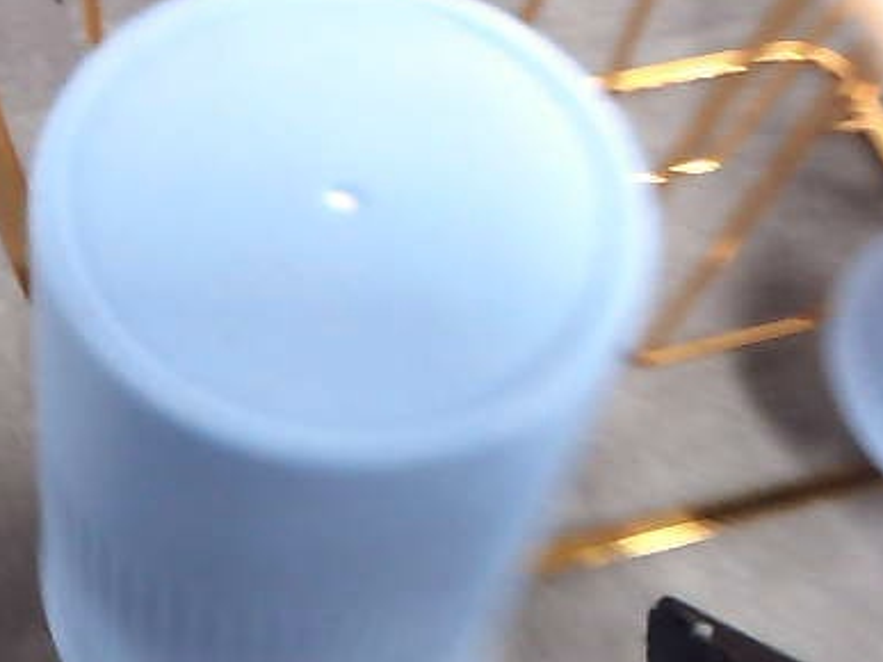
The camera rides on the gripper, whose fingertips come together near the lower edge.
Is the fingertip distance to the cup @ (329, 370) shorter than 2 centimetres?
No
